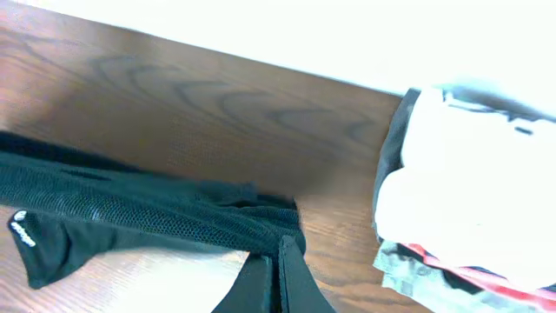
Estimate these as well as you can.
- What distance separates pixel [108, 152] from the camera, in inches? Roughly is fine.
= 20
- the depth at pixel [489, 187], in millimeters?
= 324
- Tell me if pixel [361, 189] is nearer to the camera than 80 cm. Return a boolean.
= true
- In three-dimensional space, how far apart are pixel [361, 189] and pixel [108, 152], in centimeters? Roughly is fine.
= 45
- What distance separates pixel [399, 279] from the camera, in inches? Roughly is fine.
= 15
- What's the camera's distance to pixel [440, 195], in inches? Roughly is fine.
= 13
